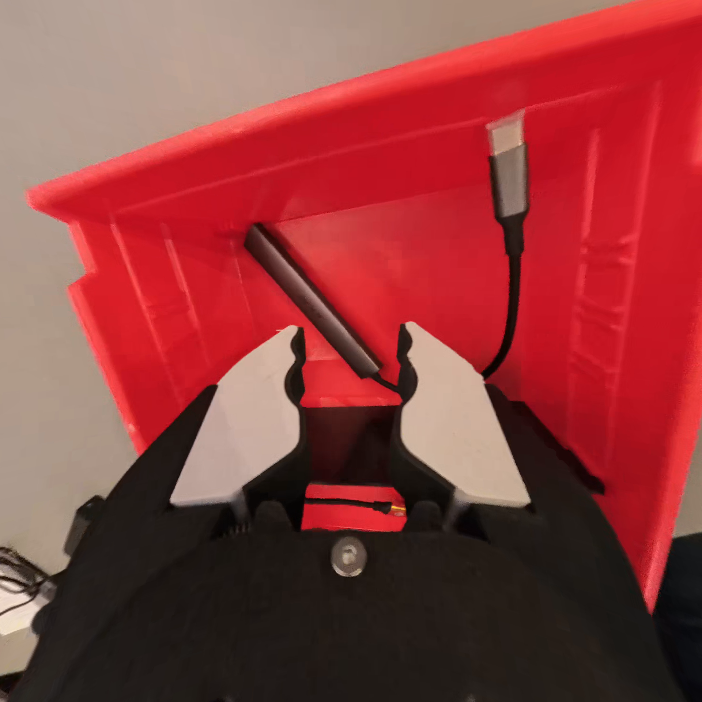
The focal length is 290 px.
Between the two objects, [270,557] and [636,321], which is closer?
[270,557]

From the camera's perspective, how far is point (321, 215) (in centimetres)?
18.3

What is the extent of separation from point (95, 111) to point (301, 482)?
27.8cm

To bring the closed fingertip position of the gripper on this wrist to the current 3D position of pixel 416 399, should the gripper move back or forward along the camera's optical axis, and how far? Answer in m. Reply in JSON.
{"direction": "back", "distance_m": 0.058}

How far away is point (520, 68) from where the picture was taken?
7.1 cm

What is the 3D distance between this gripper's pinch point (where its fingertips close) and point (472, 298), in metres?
0.087

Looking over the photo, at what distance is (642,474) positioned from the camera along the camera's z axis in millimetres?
102

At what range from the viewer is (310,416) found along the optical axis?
0.208 m

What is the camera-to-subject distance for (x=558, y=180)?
0.426 feet

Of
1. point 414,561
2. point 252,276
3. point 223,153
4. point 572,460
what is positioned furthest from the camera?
point 252,276

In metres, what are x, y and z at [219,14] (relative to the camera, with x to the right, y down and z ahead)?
(-0.073, -0.188, 0.164)

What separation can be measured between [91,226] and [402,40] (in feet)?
0.573

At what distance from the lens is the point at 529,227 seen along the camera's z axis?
163 mm

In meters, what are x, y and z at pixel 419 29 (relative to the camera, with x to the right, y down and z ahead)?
(0.035, -0.161, 0.148)

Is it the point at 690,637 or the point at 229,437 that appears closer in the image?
the point at 229,437

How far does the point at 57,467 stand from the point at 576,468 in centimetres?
51.6

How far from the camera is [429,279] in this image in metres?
0.183

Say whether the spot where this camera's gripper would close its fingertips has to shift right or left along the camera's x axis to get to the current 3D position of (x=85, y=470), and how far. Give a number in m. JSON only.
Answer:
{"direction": "left", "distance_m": 0.314}

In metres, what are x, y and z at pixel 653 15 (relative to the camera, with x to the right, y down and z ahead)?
(0.062, -0.069, 0.061)

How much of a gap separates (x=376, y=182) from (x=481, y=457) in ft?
0.416

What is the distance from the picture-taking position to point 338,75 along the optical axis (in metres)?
0.161

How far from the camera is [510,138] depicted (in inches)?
3.53

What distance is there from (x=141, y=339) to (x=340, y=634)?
0.487 ft

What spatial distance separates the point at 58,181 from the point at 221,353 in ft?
0.357

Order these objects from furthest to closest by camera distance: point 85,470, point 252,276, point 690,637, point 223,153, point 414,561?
1. point 85,470
2. point 690,637
3. point 252,276
4. point 223,153
5. point 414,561

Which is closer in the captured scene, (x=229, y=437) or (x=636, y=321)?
(x=229, y=437)

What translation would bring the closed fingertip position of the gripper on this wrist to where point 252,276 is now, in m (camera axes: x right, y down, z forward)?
(-0.070, -0.042, 0.066)
